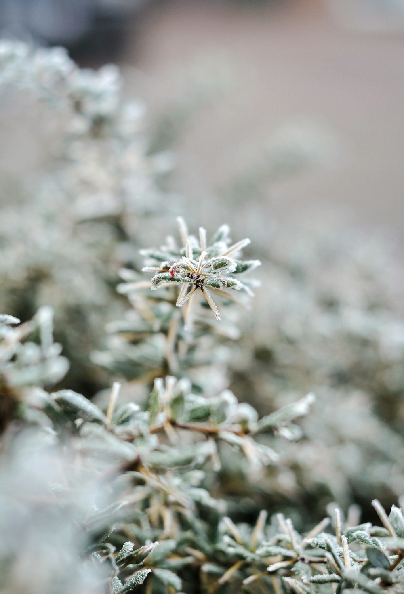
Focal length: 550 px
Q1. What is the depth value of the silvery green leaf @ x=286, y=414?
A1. 13.0cm.

